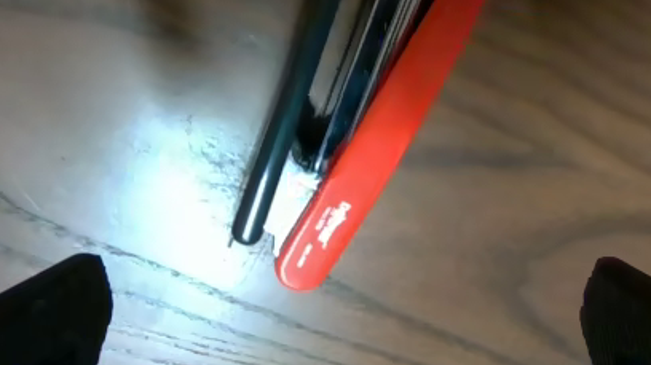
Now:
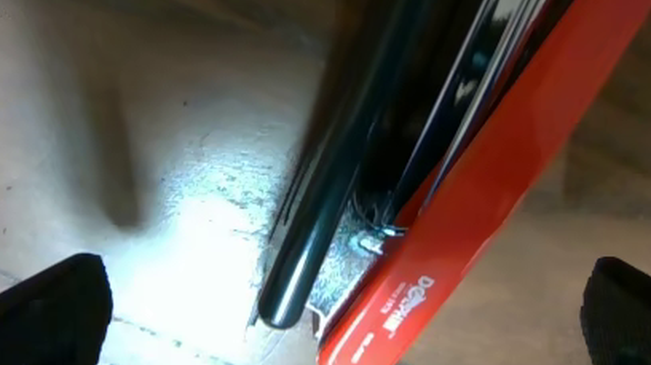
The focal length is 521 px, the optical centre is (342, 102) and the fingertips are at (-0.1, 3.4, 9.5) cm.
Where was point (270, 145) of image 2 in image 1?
[239, 122]
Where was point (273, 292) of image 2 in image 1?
[241, 219]
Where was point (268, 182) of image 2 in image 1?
[238, 148]
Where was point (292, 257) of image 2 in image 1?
[253, 192]
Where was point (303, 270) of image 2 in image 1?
[261, 201]
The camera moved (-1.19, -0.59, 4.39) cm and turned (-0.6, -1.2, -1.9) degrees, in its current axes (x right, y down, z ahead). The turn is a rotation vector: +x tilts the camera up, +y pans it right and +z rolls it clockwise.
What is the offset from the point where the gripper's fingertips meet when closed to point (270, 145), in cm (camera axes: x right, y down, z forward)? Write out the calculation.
In image 1: (239, 122)
Lens distortion: small
Corrected for the turn = (239, 122) rotated by (0.6, 1.2, 1.9) degrees = (250, 113)
Parallax in y = 113 - 145 = -32 px
Pixels from centre = 113 - 102 = 11 px
Depth = (focal length * move down - pixels from centre * move ahead) / parallax = (521 * (-0.59) - 11 * 4.39) / (-32) = (-307.39 - 48.29) / (-32) = -355.68 / (-32) = 11.1 cm
Right of the camera = (x - centre x) * depth / focal length = (270 - 342) * 11.1 / 521 = -1.5 cm
Down from the camera = (y - centre y) * depth / focal length = (145 - 102) * 11.1 / 521 = 0.9 cm
Offset = (right, down, depth) - fingertips = (-1.5, 0.9, 11.1) - (-0.1, 3.4, 9.5) = (-1.4, -2.5, 1.6) cm
If I closed now, would that point be between the fingertips? no
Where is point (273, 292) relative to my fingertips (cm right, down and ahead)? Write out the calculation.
In image 1: (241, 219)
Lens distortion: small
Corrected for the turn = (241, 219) rotated by (0.6, 1.2, 1.9) degrees = (249, 210)
Parallax in y = 210 - 292 = -82 px
Pixels from centre = 210 - 102 = 108 px
Depth = (focal length * move down - pixels from centre * move ahead) / parallax = (521 * (-0.59) - 108 * 4.39) / (-82) = (-307.39 - 474.12) / (-82) = -781.51 / (-82) = 9.5 cm
Right of the camera = (x - centre x) * depth / focal length = (273 - 342) * 9.5 / 521 = -1.3 cm
Down from the camera = (y - centre y) * depth / focal length = (292 - 102) * 9.5 / 521 = 3.5 cm
Offset = (right, down, depth) - fingertips = (-1.3, 3.5, 9.5) - (-0.1, 3.4, 9.5) = (-1.2, 0.1, 0.0) cm
If I closed now, would that point be between the fingertips? yes
